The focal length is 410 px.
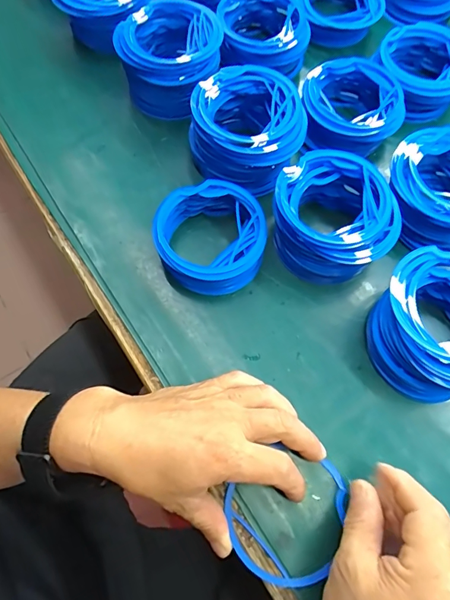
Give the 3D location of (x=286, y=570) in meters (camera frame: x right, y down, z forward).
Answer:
(0.044, 0.192, 0.290)

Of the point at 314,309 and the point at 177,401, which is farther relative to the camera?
the point at 314,309

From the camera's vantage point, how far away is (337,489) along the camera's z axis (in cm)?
31.3

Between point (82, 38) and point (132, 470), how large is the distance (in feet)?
1.577

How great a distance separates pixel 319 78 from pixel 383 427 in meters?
0.357

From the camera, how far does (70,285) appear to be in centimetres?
120.0

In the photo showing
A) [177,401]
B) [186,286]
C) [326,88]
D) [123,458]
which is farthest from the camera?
[326,88]

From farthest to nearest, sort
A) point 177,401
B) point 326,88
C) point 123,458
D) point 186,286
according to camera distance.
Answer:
point 326,88 → point 186,286 → point 177,401 → point 123,458

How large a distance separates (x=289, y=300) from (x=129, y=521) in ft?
1.168

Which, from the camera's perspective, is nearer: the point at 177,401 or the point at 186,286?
the point at 177,401

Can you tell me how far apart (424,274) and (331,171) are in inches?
4.82

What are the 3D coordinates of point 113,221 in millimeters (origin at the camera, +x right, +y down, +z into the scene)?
(-108, -75, 393)

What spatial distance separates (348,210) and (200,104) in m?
0.175

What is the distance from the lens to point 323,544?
297mm

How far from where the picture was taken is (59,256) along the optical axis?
3.930 feet

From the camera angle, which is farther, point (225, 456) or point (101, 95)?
point (101, 95)

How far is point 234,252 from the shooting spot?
35.4cm

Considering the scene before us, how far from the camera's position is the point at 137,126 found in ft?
1.470

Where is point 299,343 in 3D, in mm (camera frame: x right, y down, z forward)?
(65, 38, 357)

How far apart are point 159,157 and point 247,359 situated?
9.31 inches

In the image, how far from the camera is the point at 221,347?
352mm

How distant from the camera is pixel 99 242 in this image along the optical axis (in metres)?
0.387

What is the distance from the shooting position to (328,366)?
350 mm
